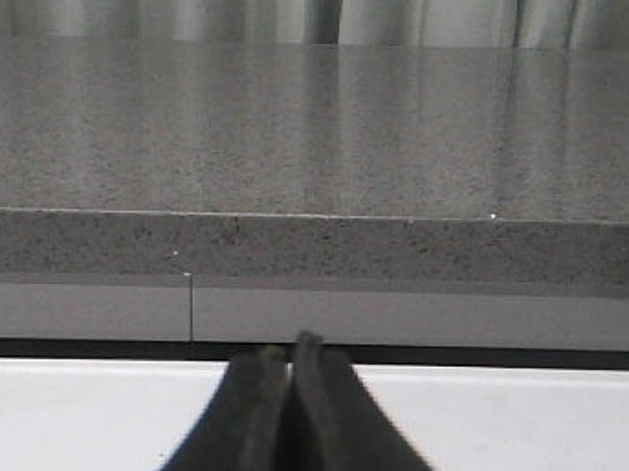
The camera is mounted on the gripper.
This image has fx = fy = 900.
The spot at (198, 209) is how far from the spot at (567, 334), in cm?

23.5 cm

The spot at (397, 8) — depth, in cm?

110.2 cm

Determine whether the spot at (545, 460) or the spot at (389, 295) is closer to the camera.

the spot at (545, 460)

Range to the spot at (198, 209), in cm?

51.5 cm

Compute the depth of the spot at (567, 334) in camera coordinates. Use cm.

55.3 cm

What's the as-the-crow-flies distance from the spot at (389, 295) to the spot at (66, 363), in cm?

19.7 cm

